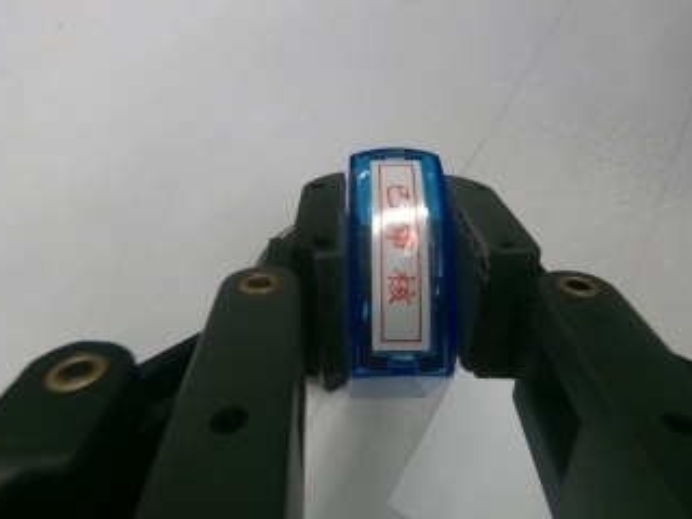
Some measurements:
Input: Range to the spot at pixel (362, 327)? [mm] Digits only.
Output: 92
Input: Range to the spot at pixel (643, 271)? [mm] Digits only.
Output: 208
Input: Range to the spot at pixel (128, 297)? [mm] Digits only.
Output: 183
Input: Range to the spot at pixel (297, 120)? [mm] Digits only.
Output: 233
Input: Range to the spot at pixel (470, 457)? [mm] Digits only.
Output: 164
